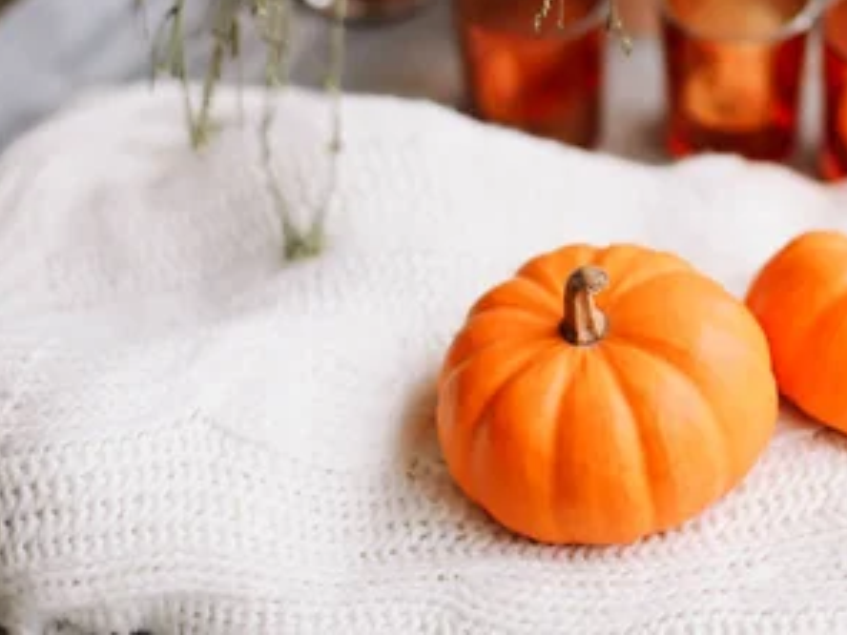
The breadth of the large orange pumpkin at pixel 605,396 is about 9.2 cm.
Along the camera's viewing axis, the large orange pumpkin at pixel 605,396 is 71.6 cm out.
